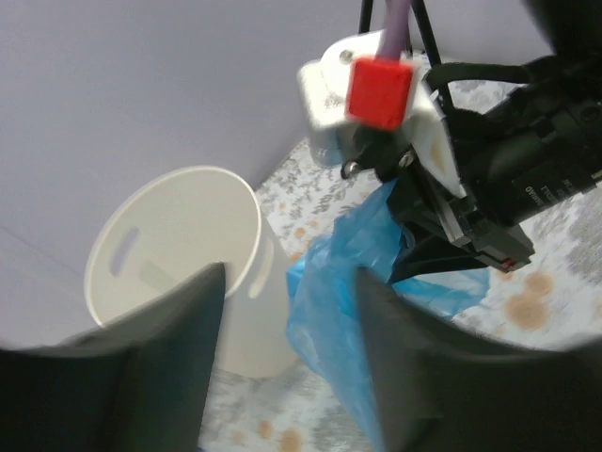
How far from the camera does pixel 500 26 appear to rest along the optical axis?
0.643 m

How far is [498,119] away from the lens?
17.0 cm

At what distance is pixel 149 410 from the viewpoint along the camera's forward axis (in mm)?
86

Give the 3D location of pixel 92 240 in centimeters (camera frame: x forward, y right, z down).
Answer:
(55.2, -30.3, 1.7)

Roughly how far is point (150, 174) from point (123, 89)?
12.9 centimetres

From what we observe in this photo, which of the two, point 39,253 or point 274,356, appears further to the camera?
point 39,253

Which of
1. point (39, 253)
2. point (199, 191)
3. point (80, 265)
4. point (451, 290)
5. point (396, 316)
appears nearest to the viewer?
point (396, 316)

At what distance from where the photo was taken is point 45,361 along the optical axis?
0.050m

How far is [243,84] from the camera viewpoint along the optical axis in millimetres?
604

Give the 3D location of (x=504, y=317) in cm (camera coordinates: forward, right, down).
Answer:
(45.2, 26.1, 10.9)

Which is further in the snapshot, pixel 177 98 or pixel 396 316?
pixel 177 98

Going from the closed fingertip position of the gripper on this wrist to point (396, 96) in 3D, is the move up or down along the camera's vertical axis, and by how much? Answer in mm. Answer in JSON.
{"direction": "up", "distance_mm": 59}

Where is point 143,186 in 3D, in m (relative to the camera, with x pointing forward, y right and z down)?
(0.568, -0.232, -0.066)

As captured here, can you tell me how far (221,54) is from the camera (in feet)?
1.819

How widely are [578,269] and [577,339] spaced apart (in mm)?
89

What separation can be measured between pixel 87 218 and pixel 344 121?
513 millimetres

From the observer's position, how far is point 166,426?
9.7cm

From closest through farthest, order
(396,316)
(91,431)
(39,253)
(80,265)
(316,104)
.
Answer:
(91,431) → (396,316) → (316,104) → (39,253) → (80,265)

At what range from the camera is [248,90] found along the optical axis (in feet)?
2.024

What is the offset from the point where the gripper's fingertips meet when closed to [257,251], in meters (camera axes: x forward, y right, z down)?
(0.173, -0.030, 0.002)

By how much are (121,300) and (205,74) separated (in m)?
0.351

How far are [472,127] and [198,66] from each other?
1.539 ft

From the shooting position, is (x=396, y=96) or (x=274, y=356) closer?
(x=396, y=96)

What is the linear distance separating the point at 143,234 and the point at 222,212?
0.096 metres

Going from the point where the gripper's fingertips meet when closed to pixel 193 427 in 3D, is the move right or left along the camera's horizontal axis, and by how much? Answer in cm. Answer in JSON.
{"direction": "left", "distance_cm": 3.3}

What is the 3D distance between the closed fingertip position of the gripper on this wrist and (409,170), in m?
0.074

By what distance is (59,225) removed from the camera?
0.508 m
